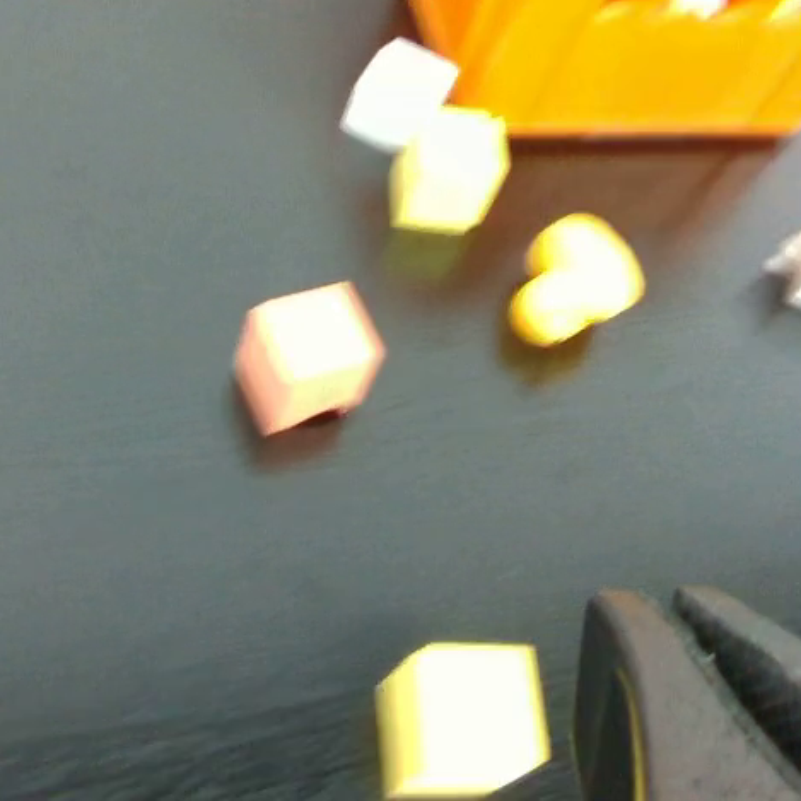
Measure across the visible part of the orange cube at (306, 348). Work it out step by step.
Actual size ≈ 5.0 cm
Edges: (290, 294), (325, 412)
Size in the image = √((325 − 290)² + (412 − 294)²) = 123 px
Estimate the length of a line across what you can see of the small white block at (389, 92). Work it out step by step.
Actual size ≈ 4.2 cm
Edges: (361, 77), (432, 115)
Size in the image = √((432 − 361)² + (115 − 77)²) = 81 px
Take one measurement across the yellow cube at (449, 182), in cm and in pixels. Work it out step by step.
Actual size ≈ 5.8 cm
Edges: (449, 108), (449, 233)
Size in the image = 233 − 108 = 125 px
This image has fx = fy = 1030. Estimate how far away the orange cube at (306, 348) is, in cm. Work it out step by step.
Depth = focal length × actual size / size in the image = 1030 × 5.0 / 123 = 41.9 cm
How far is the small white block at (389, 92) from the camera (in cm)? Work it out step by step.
Depth = focal length × actual size / size in the image = 1030 × 4.2 / 81 = 53.4 cm
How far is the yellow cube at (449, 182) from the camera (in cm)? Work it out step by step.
Depth = focal length × actual size / size in the image = 1030 × 5.8 / 125 = 47.8 cm
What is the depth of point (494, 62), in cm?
50.8
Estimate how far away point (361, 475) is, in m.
0.415
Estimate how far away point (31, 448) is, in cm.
39.7
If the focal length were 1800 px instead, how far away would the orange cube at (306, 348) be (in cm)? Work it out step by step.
Depth = focal length × actual size / size in the image = 1800 × 5.0 / 123 = 73.2 cm
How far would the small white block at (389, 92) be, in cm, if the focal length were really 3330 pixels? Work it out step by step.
Depth = focal length × actual size / size in the image = 3330 × 4.2 / 81 = 172.7 cm
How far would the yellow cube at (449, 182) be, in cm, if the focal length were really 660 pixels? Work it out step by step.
Depth = focal length × actual size / size in the image = 660 × 5.8 / 125 = 30.6 cm
